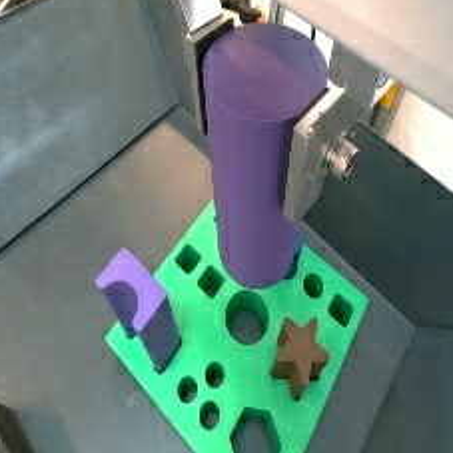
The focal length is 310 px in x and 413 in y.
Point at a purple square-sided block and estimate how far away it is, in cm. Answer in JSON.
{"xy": [142, 304], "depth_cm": 27.4}
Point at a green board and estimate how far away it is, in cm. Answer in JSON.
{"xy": [206, 386], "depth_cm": 34.2}
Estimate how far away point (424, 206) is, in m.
0.359
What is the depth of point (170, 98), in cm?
59.7
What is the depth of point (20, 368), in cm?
39.0
